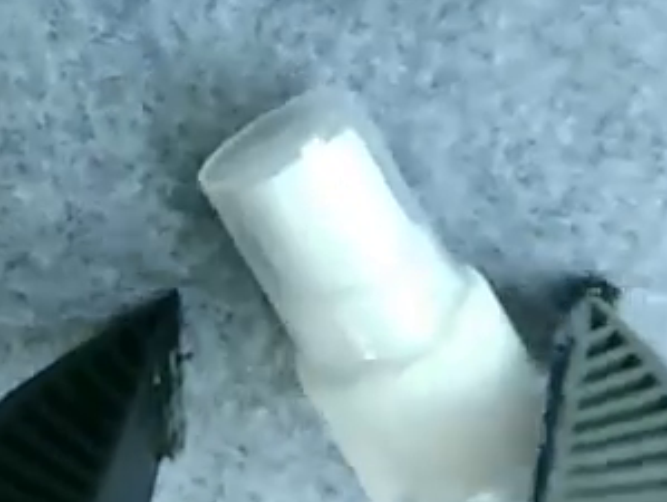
Need depth of the spot at [235, 112] from the camera. Answer in mm. Roughly is fine. Answer: 116 mm from the camera.
how far away is the spot at [418, 342] from the camera in this shot
Answer in mm. Roughly is fine. Answer: It's 118 mm away.
distance the spot at [645, 114] and the spot at [34, 458]
Answer in mm. Roughly is fine. Answer: My estimate is 79 mm.
Guess how far the spot at [34, 458] is from the lens. Answer in mm. Roughly is fine. Answer: The depth is 101 mm.
